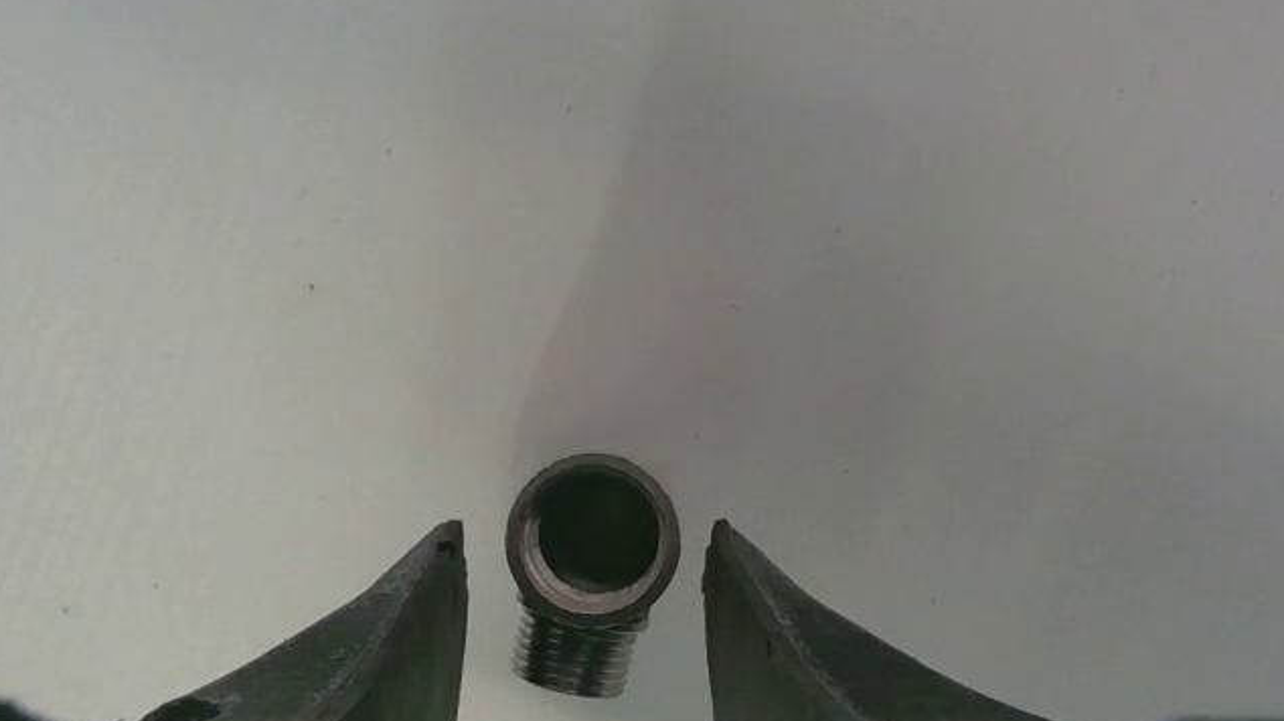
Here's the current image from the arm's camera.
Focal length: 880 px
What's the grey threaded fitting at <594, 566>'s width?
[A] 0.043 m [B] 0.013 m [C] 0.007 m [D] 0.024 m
D
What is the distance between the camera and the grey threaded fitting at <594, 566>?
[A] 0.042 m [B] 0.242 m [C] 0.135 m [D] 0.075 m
C
